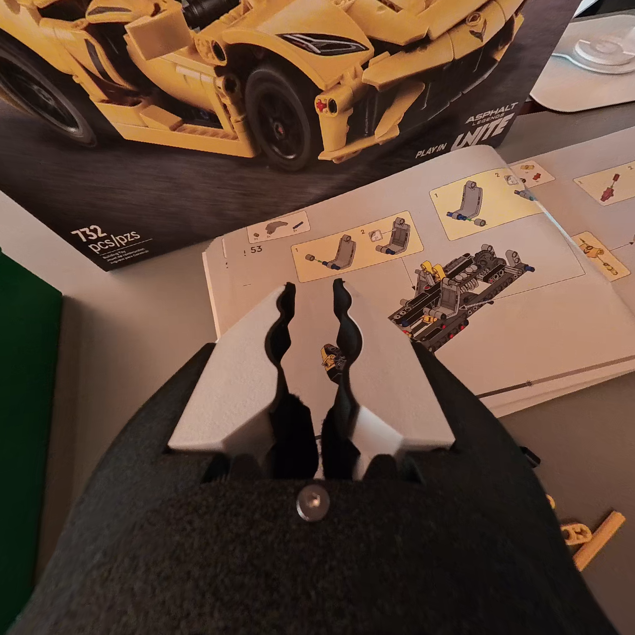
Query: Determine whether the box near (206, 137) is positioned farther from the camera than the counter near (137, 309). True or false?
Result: False.
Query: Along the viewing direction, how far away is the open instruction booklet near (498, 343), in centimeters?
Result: Its depth is about 17.8 cm.
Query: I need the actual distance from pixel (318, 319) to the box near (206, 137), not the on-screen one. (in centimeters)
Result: Approximately 13.5 cm.
